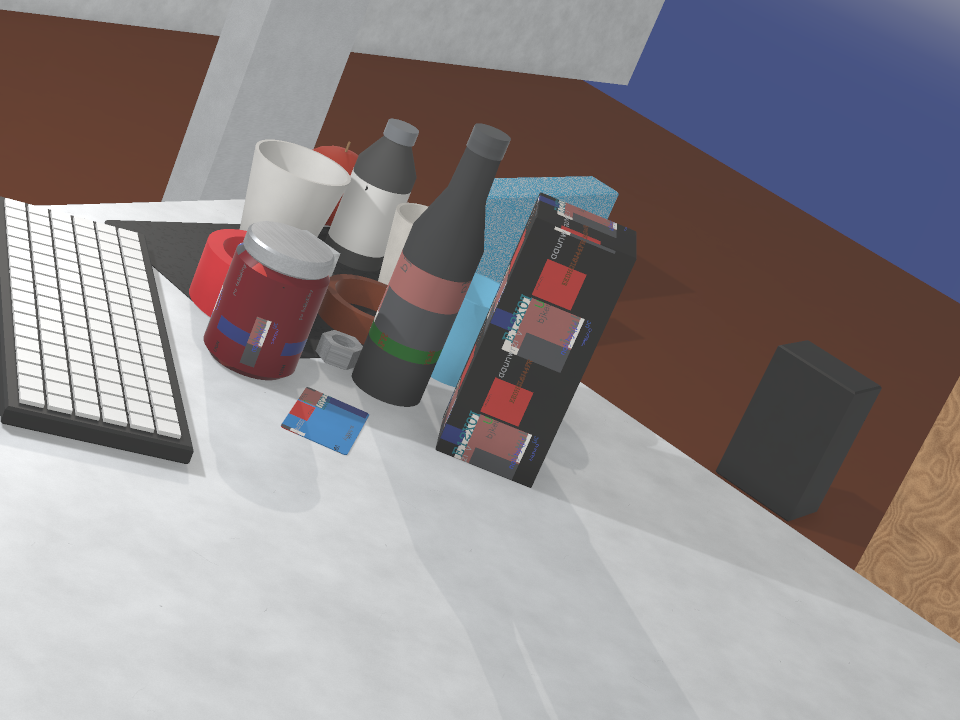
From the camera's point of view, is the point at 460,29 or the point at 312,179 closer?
the point at 312,179

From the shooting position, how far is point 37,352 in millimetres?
1339

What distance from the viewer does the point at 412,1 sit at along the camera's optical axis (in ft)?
19.486

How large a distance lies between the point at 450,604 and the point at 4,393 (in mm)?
328

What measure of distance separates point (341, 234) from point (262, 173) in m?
0.115

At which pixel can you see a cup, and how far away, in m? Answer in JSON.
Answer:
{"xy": [290, 190], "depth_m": 1.673}

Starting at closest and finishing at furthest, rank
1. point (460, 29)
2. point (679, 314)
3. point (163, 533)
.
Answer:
1. point (163, 533)
2. point (679, 314)
3. point (460, 29)

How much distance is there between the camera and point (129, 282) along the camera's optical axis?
59.20 inches

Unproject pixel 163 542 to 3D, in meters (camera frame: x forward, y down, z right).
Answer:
(1.213, 0.115, -0.200)

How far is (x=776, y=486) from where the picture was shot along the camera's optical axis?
3.914 metres

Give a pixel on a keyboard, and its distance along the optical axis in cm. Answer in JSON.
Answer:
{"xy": [85, 335], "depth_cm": 139.0}

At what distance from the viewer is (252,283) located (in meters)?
1.443

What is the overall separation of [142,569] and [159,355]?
0.883 ft

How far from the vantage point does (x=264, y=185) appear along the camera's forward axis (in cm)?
168.1

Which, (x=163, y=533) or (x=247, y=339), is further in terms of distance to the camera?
(x=247, y=339)

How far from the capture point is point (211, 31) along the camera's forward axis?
5.436 m

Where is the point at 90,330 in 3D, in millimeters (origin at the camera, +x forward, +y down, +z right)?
(1404, -22, -285)

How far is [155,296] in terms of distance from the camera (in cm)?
150.7

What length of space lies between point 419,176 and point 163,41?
82.0 cm
